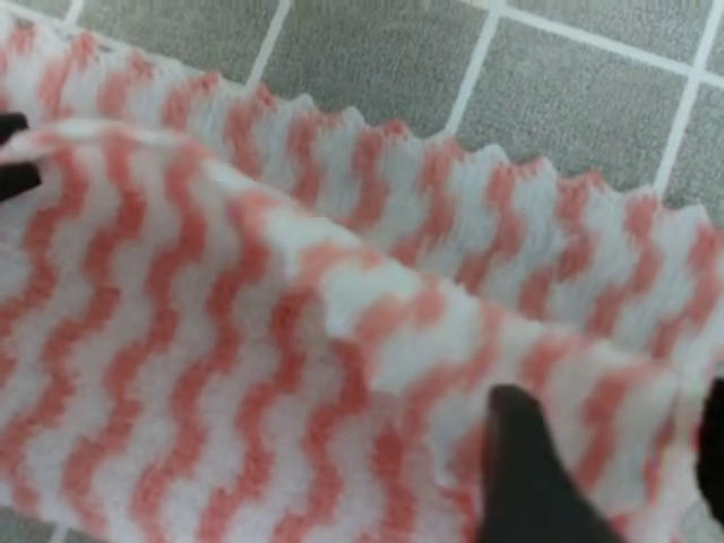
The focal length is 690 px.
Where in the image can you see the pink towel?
[226, 338]

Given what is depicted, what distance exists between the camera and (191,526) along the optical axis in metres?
0.147

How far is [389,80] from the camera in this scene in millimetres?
167

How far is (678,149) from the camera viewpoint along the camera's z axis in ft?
0.535

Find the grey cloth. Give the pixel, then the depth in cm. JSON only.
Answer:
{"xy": [373, 57], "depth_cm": 16.8}

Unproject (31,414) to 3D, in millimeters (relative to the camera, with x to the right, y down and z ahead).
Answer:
(-70, 27, 152)

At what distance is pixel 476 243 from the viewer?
16.0 cm

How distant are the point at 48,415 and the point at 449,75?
0.397ft

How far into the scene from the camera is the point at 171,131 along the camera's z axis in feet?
0.542

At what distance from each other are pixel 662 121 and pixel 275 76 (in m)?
0.093

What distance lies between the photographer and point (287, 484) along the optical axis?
0.489 ft

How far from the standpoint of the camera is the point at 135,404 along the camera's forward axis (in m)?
0.153

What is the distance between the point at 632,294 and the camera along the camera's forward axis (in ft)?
0.513

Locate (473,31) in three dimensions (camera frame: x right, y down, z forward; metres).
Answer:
(0.030, -0.063, 0.169)

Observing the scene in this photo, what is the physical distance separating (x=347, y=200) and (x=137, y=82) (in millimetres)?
59

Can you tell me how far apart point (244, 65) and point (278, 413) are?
8.5 cm
